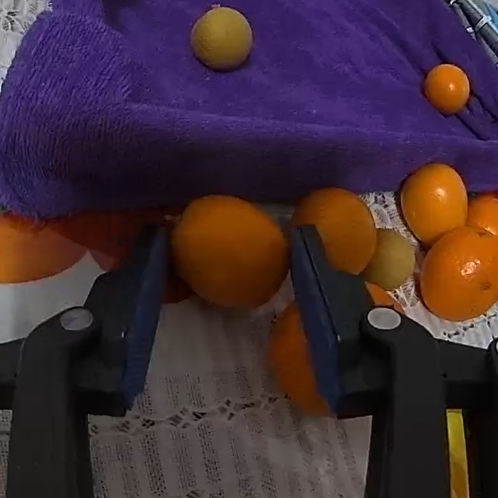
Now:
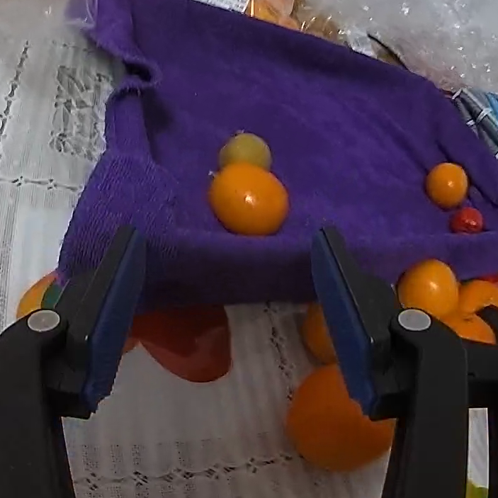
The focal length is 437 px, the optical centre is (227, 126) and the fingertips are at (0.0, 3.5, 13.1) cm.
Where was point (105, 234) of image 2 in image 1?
[41, 111]
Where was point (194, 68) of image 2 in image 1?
out of view
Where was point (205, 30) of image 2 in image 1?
out of view
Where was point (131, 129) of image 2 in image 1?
out of view
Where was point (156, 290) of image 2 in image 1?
[111, 180]
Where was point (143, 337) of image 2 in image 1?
[92, 246]
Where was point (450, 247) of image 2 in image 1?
[457, 151]
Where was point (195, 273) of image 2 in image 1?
[156, 159]
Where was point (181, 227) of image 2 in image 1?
[138, 102]
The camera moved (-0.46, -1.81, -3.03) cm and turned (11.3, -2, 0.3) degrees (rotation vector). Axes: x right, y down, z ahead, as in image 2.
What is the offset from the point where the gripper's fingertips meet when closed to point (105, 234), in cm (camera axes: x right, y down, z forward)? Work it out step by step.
In image 1: (41, 111)
Lens distortion: too large to triangulate
Depth by eye ≈ 13.5 cm
Right of the camera ≈ -4.0 cm
Down from the camera ≈ 3.5 cm
Offset = (right, down, depth) − fingertips = (-4.0, 3.5, 13.5) − (0.0, 3.5, 13.1) = (-4.0, 0.0, 0.4) cm
Would closing now pinch that exact spot? maybe
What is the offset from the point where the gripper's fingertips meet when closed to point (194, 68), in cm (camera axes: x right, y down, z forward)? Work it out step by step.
In image 1: out of view, so can't triangulate
Depth by eye ≈ 29.6 cm
Right of the camera = (x − centre x) × depth ÷ focal length = (194 − 227) × 29.6 ÷ 437 = -2.2 cm
Down from the camera = (y − centre y) × depth ÷ focal length = (68 − 126) × 29.6 ÷ 437 = -3.9 cm
Offset = (right, down, depth) − fingertips = (-2.2, -3.9, 29.6) − (0.0, 3.5, 13.1) = (-2.2, -7.4, 16.5) cm
Would closing now pinch that exact spot? no
